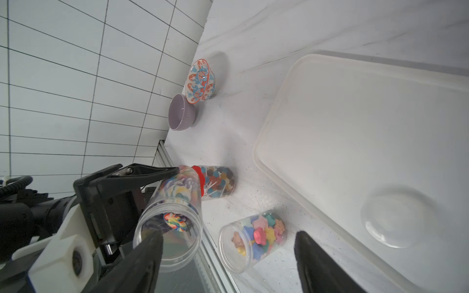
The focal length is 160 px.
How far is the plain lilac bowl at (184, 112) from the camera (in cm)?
49.3
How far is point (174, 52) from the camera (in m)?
0.607
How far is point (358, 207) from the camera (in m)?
0.234
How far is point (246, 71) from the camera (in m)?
0.415
